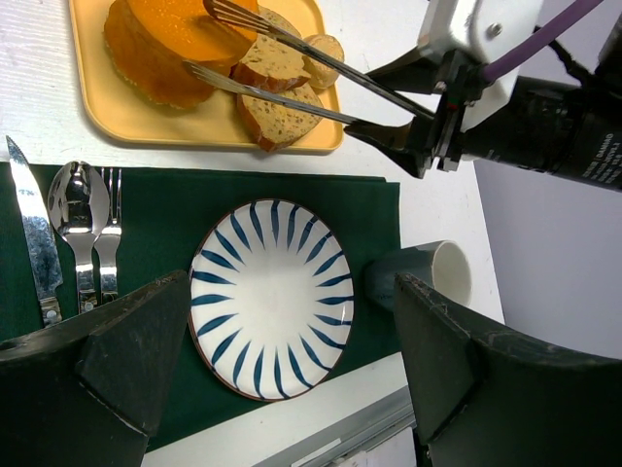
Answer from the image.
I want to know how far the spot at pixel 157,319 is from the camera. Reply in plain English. Depth: 113mm.
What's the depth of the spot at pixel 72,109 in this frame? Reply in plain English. Depth: 318mm.
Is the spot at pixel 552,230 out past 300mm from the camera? yes
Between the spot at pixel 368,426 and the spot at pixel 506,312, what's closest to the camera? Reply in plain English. The spot at pixel 368,426 is the nearer one.
